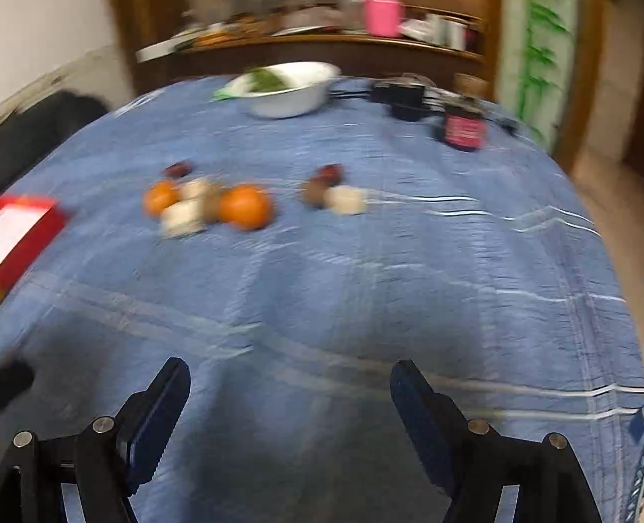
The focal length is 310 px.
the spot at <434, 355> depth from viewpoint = 149 mm
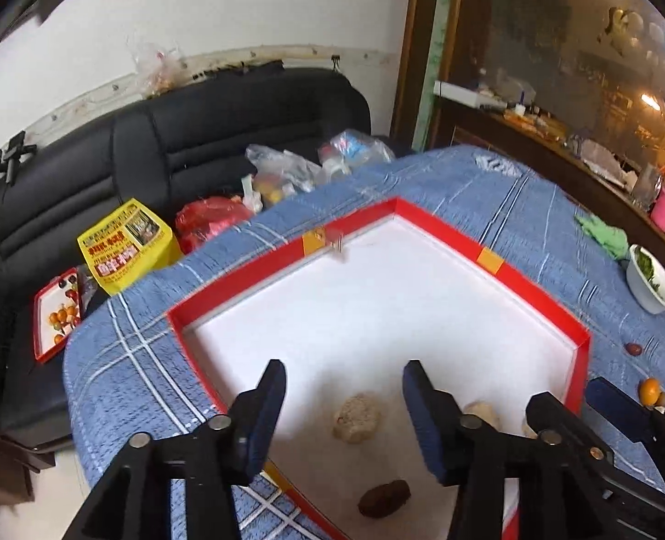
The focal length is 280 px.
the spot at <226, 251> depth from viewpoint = 245 mm
